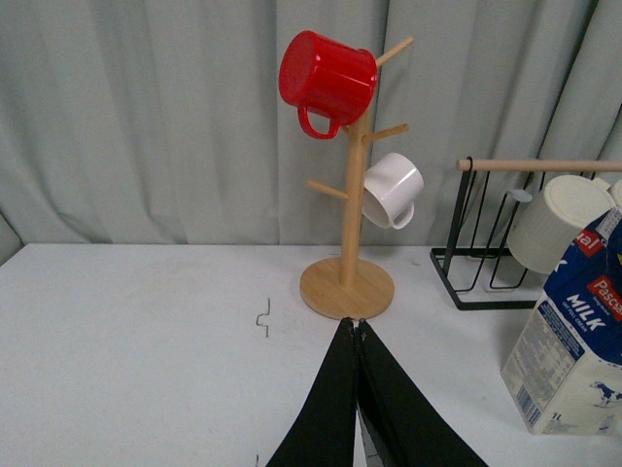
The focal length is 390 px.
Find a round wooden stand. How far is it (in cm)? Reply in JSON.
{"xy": [362, 301], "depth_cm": 49.7}
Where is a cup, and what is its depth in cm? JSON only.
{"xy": [327, 77], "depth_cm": 33.7}
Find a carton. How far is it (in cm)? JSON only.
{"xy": [562, 370], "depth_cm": 32.4}
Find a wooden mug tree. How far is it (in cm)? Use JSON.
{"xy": [346, 286], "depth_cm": 51.6}
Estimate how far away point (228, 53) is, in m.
0.44
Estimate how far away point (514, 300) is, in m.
0.52
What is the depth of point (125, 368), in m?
0.42
